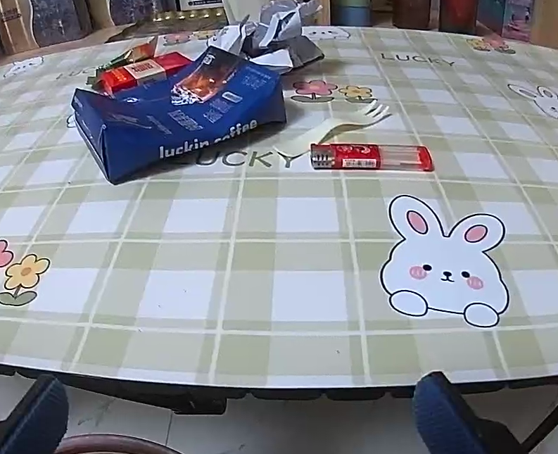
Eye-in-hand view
Any idea how far the spot at (254, 100) is from the spot at (404, 280), in cm?
=> 17.5 centimetres
Distance of the spot at (271, 65) relative to the spot at (396, 208), in cm?
=> 19.3 centimetres
If I'm looking through this camera, how far away is the spot at (188, 335), in cm?
=> 19.2 centimetres
